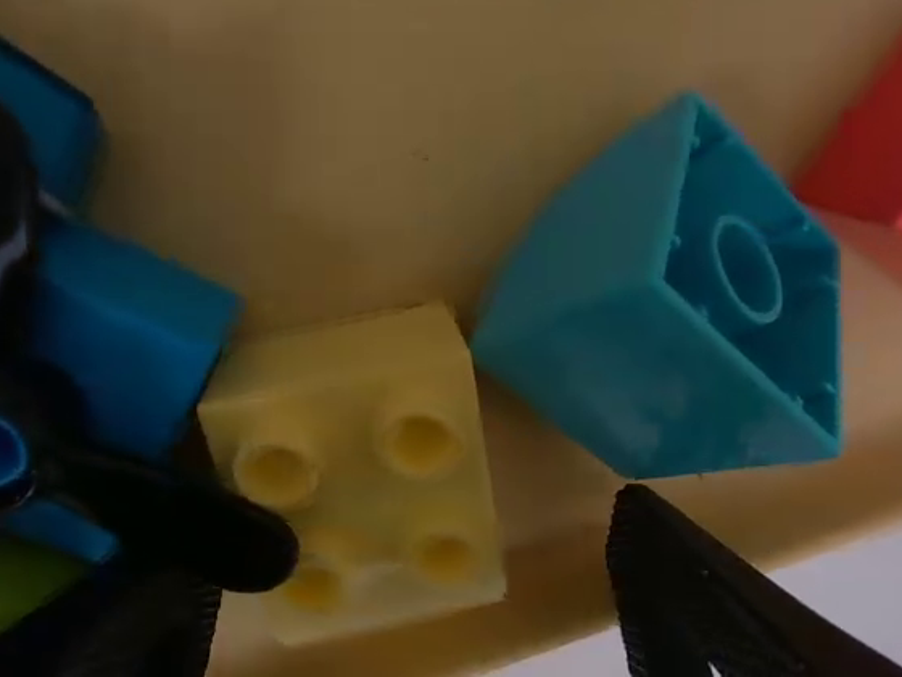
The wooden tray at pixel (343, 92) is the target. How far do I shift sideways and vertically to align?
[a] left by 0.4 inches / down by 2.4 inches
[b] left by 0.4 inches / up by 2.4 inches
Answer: b
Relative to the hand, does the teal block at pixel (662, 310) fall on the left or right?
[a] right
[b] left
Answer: a
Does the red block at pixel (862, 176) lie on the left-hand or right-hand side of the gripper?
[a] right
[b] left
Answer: a
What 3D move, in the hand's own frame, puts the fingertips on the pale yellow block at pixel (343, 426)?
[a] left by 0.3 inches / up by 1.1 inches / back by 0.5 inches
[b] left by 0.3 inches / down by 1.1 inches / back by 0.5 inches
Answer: a
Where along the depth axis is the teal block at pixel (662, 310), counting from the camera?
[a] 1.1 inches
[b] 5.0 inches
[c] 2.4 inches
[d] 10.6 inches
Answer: c
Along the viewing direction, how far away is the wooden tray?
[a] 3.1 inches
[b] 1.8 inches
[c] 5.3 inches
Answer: a
